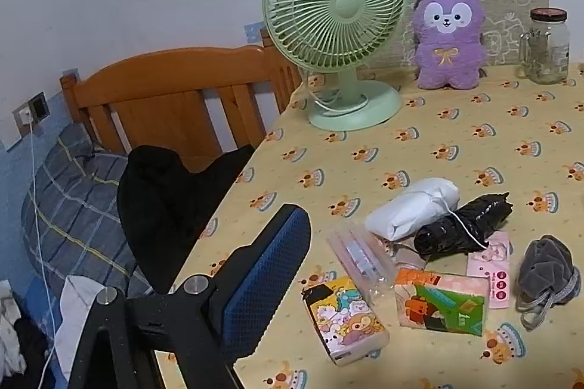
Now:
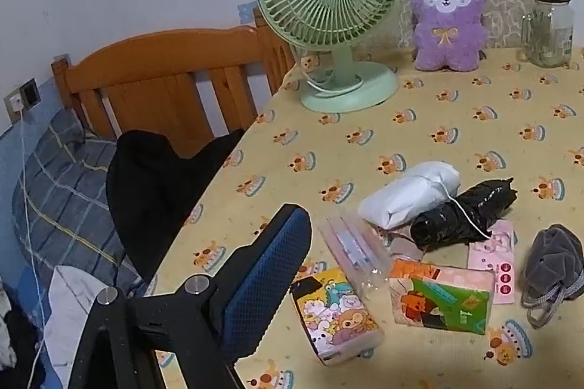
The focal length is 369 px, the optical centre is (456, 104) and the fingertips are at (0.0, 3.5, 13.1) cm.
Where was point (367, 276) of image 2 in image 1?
[374, 284]
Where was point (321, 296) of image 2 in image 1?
[333, 302]
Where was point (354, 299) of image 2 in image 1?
[362, 305]
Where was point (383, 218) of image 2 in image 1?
[388, 230]
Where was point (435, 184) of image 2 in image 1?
[436, 199]
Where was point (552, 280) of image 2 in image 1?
[542, 286]
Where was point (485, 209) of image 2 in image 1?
[482, 222]
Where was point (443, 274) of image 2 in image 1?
[443, 281]
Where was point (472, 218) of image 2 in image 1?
[470, 230]
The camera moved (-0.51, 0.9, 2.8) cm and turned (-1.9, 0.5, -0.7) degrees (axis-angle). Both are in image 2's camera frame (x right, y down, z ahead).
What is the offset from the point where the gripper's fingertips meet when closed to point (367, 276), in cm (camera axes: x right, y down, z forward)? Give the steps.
In image 1: (374, 284)
Lens distortion: too large to triangulate
Depth by eye ≈ 27.3 cm
Right of the camera ≈ -7.4 cm
Down from the camera ≈ 14.2 cm
From the fingertips = (right, down, depth) - fingertips = (-7.4, 14.2, 27.3) - (0.0, 3.5, 13.1) = (-7.4, 10.7, 14.2) cm
If I closed now, would that point be between the fingertips? no
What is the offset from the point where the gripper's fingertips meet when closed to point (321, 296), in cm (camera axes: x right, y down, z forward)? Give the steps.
In image 1: (333, 302)
Lens distortion: too large to triangulate
Depth by eye ≈ 24.1 cm
Right of the camera ≈ -10.3 cm
Down from the camera ≈ 14.8 cm
From the fingertips = (right, down, depth) - fingertips = (-10.3, 14.8, 24.1) - (0.0, 3.5, 13.1) = (-10.3, 11.3, 11.0) cm
If I closed now, would that point be between the fingertips? no
